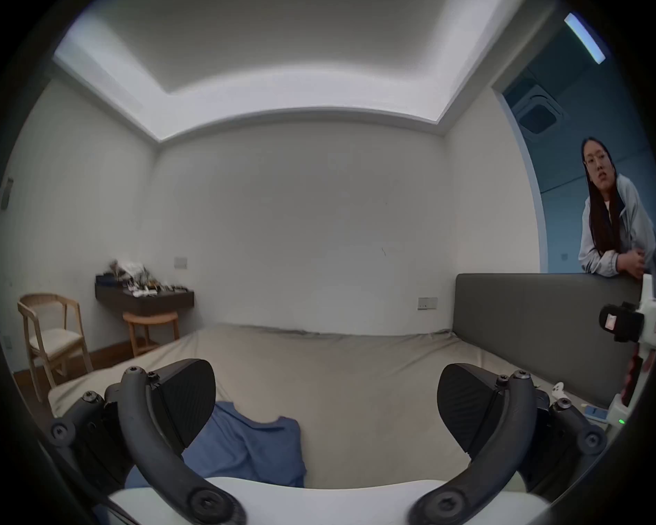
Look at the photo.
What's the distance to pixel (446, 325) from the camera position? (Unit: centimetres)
~142.5 cm

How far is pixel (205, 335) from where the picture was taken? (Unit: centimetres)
~112.4 cm

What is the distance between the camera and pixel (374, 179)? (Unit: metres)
~1.502 m

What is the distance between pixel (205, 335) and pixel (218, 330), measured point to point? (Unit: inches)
~6.0 in

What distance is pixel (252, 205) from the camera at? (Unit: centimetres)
~151.5 cm

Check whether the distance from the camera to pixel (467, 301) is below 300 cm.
yes

